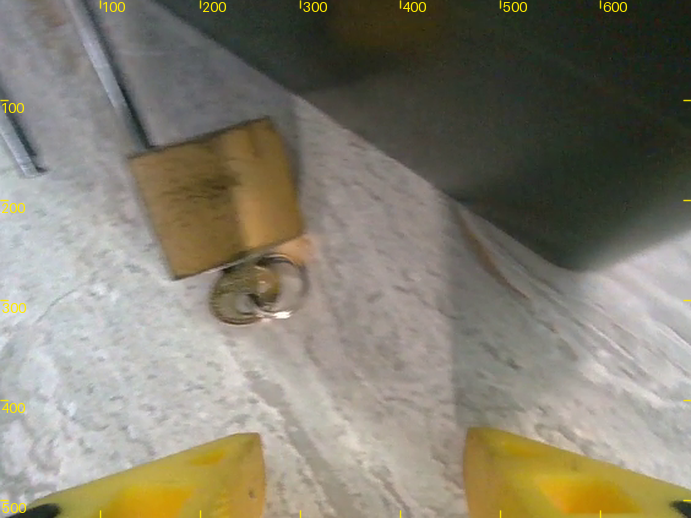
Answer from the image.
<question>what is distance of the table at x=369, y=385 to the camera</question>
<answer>4.1 in.</answer>
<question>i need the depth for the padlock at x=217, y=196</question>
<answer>3.7 in.</answer>
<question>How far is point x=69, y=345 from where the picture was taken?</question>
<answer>4.8 in.</answer>
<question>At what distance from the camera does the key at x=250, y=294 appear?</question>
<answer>4.4 in.</answer>
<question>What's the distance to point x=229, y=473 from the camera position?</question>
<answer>2.9 in.</answer>
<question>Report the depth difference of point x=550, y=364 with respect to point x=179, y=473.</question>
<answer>0.9 in.</answer>
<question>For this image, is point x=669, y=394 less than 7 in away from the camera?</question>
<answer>Yes.</answer>
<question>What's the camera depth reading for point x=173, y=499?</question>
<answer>2.8 in.</answer>
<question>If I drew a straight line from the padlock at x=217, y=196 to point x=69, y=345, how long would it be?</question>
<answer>2.5 in.</answer>
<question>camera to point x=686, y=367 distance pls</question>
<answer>3.5 in.</answer>
